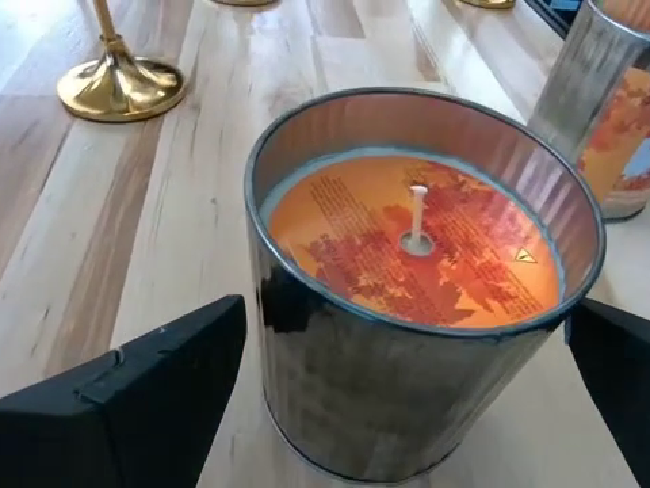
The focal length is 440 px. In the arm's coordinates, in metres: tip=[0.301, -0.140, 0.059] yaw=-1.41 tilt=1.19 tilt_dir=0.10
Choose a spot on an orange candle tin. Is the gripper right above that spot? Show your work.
Orange candle tin: at (419, 271)
Spot straight below the gripper: (407, 325)
Offset right in the image ≈ -0.001 m
Offset up in the image ≈ 0.002 m
Image right, in the arm's axes = (cos(yaw), sin(yaw)) = (cos(-1.41), sin(-1.41)) = (0.160, -0.987)
Image up, in the arm's axes = (-sin(yaw), cos(yaw)) = (0.987, 0.160)
Move = offset right × image right + offset up × image up = -0.001 × (0.160, -0.987) + 0.002 × (0.987, 0.160) = (0.002, 0.001) m
New position = tip + move = (0.301, -0.140) + (0.002, 0.001) = (0.303, -0.139) m
Distance to move = √(0.002² + 0.001²) = 0.002 m
Lined up (within 0.02 m)? 0.002 < 0.02, so yes
